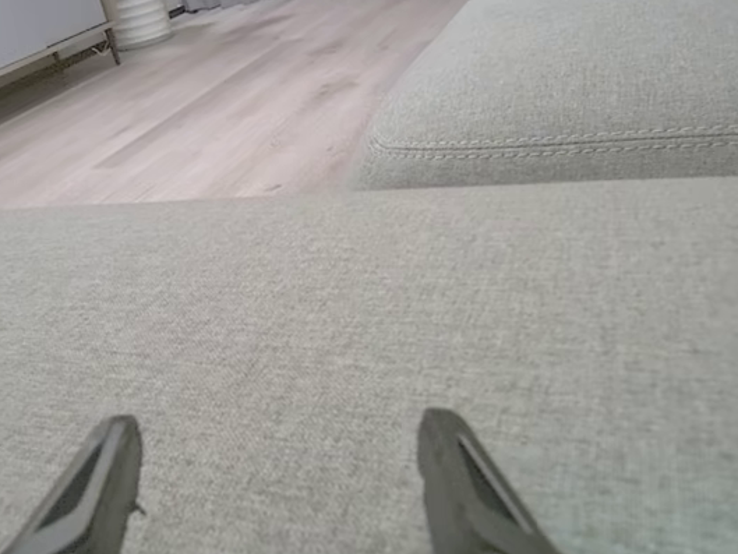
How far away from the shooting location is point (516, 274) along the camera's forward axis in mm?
177

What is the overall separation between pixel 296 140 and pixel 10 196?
0.69m

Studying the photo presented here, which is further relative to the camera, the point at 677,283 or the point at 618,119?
the point at 618,119

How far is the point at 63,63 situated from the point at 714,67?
306.6 cm

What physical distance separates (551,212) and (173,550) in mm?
148

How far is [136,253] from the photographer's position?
0.23m

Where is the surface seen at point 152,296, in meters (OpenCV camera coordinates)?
(-0.062, 0.005, 0.195)

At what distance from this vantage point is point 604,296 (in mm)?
161

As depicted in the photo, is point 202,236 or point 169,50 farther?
point 169,50

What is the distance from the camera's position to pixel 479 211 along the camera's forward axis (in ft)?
0.72

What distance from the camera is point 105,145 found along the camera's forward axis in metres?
1.82

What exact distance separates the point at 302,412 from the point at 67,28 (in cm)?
285.1

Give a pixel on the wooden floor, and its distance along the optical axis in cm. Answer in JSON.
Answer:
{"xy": [214, 113], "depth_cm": 190.6}

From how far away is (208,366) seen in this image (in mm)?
154

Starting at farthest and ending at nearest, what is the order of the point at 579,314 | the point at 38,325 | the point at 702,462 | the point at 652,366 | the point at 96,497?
the point at 38,325 → the point at 579,314 → the point at 652,366 → the point at 702,462 → the point at 96,497

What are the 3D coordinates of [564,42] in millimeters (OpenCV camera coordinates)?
(118, -142, 468)

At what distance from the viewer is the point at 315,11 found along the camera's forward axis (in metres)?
3.08

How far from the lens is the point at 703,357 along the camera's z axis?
13.5cm
